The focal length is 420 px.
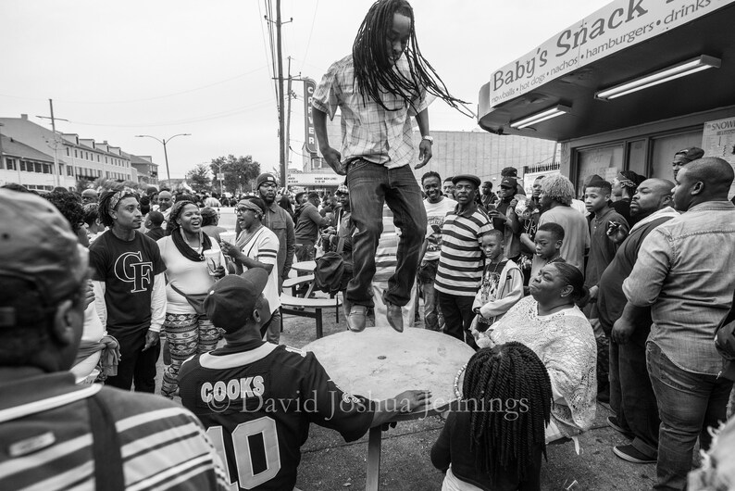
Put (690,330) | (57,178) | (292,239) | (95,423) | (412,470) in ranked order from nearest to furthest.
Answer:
1. (95,423)
2. (690,330)
3. (412,470)
4. (292,239)
5. (57,178)

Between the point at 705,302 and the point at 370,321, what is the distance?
14.8 ft

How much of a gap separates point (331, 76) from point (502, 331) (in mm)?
2142

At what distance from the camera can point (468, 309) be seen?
4.42 metres

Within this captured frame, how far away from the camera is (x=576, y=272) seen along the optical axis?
2.72m

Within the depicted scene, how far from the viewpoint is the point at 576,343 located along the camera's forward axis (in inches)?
97.2

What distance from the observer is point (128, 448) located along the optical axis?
0.77 metres

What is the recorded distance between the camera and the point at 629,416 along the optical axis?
125 inches

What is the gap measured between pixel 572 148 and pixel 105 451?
11.2 metres

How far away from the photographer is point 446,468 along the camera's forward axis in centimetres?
225

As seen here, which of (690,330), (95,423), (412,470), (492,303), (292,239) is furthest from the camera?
(292,239)

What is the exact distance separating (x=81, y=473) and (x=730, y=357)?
2.64m

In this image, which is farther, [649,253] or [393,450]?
[393,450]

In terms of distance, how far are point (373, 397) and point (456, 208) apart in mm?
2738

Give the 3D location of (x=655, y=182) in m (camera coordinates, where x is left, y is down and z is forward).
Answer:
(-2.46, -0.54, 3.56)

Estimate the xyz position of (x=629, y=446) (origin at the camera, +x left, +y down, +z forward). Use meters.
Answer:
(-1.97, 1.51, 3.13)

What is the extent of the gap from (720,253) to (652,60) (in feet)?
10.7

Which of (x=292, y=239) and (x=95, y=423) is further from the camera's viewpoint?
(x=292, y=239)

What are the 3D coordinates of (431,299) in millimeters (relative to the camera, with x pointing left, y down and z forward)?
(-867, 730, 5609)

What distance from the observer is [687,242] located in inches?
99.0

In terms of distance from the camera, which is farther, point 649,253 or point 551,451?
point 551,451

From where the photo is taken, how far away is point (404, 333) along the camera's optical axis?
3.58m

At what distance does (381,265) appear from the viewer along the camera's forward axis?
18.5 ft
